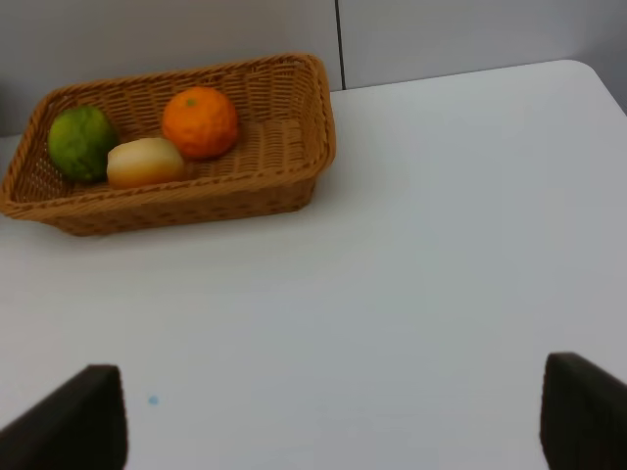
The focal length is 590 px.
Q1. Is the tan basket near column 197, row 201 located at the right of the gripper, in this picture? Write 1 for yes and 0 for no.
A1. 0

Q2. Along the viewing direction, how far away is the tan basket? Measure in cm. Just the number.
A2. 50.9

